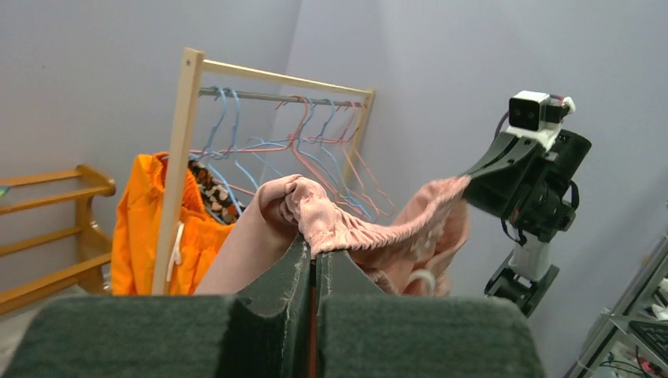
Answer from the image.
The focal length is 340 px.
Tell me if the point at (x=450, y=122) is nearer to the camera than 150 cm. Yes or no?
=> Yes.
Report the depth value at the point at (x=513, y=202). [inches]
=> Approximately 15.7 in.
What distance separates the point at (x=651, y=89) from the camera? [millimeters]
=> Approximately 646 mm.
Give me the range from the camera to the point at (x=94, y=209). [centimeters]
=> Approximately 73.1 cm.
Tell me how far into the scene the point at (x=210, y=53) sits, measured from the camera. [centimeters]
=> Approximately 83.8 cm.
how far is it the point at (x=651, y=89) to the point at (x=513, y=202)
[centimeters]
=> Approximately 51.0 cm.
